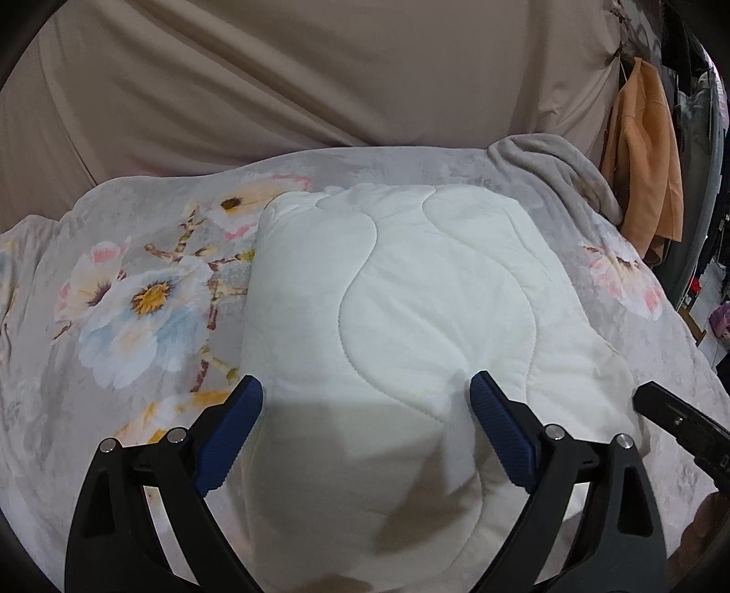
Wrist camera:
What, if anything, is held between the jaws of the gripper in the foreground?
White quilted fabric
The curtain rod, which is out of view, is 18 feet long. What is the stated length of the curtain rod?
The stated length of the curtain rod is 18 feet.
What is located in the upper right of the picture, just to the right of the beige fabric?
It is an orange garment that is hanging up.
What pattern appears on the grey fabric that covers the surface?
A floral pattern
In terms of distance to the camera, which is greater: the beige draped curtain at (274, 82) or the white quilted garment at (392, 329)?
the beige draped curtain
